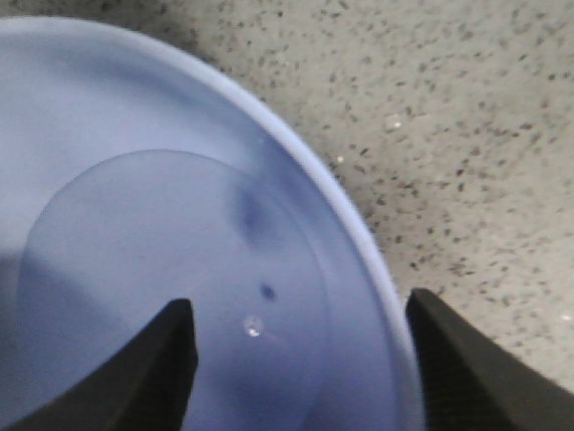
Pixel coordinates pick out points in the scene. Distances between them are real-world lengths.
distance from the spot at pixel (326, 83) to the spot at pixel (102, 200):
83 mm
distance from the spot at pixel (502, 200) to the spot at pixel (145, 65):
108 mm
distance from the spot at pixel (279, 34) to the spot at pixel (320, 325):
95 mm
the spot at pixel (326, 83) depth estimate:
157 mm
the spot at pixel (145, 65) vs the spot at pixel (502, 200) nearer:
the spot at pixel (145, 65)
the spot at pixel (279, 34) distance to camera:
160 mm
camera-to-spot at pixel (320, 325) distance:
156 mm
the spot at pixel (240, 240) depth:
159 mm
